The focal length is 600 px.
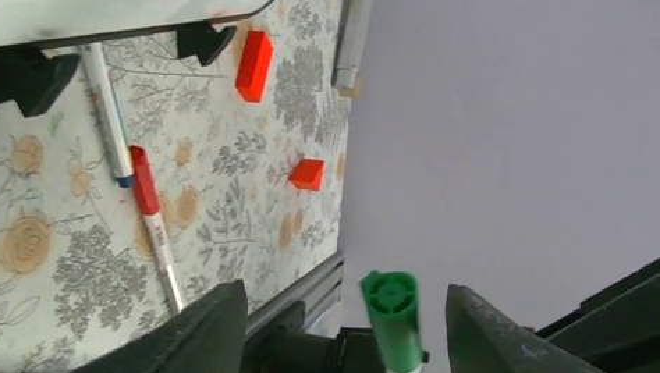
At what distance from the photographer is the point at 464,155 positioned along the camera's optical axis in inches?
33.03

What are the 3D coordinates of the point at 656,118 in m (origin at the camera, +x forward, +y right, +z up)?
(0.769, 0.427, 0.088)

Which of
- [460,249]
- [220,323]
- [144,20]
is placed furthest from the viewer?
[460,249]

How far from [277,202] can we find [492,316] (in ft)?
1.59

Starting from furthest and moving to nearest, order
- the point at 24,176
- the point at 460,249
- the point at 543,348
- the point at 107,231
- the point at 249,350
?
the point at 460,249, the point at 249,350, the point at 107,231, the point at 24,176, the point at 543,348

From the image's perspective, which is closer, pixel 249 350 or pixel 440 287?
pixel 249 350

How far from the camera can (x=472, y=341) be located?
11.2 centimetres

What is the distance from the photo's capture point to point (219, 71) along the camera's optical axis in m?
0.44

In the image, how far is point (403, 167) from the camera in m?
0.86

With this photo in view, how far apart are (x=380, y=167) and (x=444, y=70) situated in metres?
0.16

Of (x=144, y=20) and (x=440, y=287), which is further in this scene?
(x=440, y=287)

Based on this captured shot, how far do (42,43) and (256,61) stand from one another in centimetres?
24.4

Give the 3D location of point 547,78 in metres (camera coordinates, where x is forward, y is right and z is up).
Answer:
(0.799, 0.293, 0.144)

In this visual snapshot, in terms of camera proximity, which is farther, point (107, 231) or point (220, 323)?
point (107, 231)

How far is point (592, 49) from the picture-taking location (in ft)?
2.56

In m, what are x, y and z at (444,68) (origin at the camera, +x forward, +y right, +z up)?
(0.833, 0.160, 0.162)

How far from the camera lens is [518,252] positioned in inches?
32.83

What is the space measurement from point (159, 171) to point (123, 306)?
85 millimetres

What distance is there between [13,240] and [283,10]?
0.35 metres

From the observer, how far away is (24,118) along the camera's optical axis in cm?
26.4

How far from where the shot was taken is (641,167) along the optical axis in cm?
78.0

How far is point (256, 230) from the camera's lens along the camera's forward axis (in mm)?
549

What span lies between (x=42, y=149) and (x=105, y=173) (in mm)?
49
